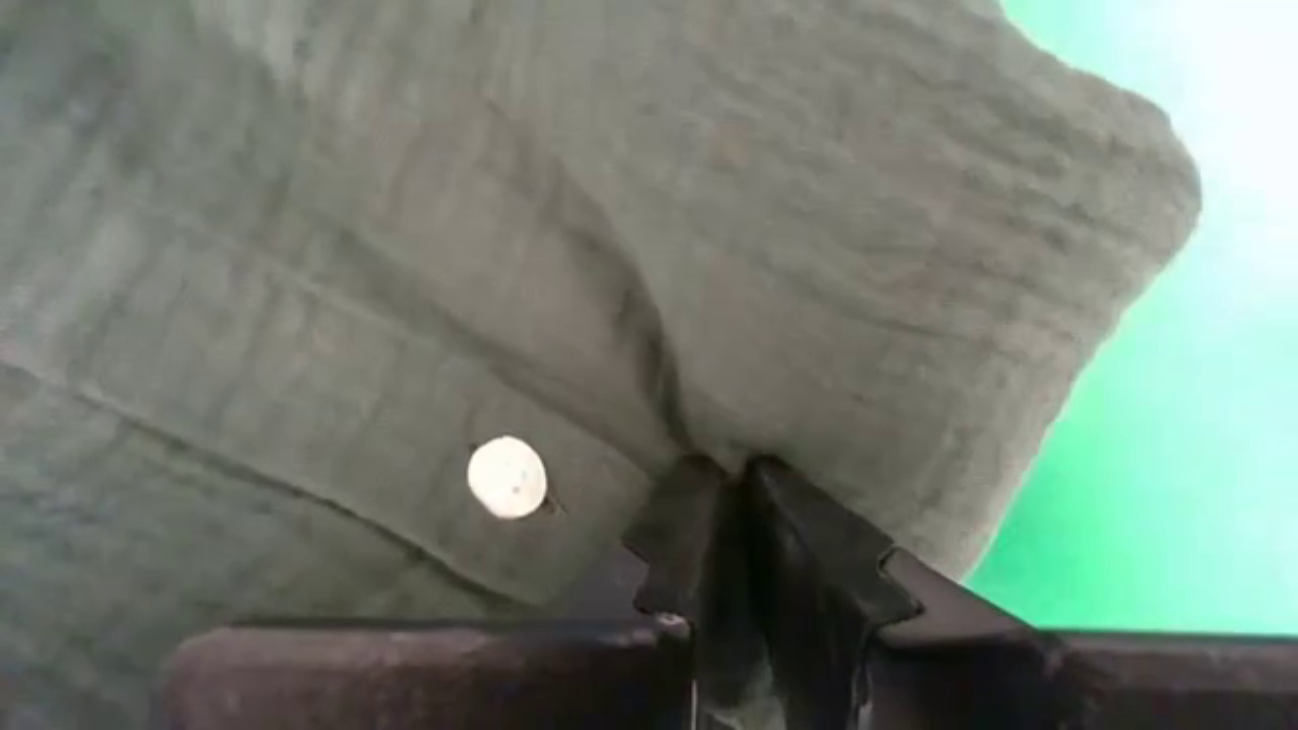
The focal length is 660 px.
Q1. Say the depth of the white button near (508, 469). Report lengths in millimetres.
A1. 107mm

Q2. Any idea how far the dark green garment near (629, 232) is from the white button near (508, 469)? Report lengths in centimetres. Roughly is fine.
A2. 4cm

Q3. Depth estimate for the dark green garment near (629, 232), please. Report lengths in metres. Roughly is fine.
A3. 0.10m

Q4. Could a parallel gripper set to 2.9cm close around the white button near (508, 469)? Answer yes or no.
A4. yes

